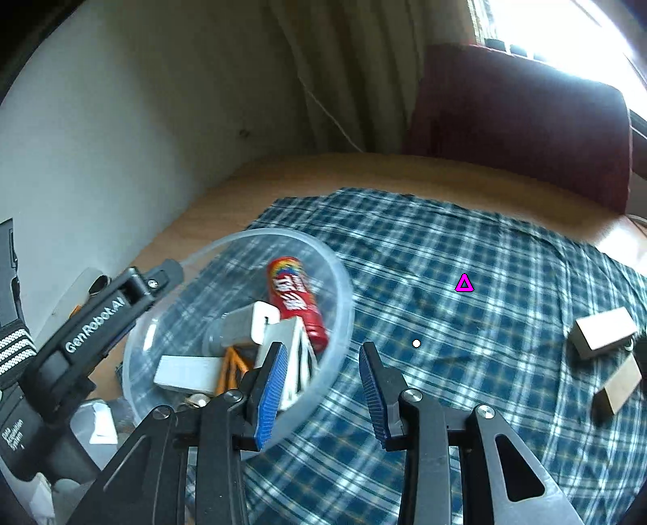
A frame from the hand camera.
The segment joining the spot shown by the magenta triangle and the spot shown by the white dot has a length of 72 millimeters.
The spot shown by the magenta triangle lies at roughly 186 millimeters from the camera.
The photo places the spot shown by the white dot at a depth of 163 millimeters.
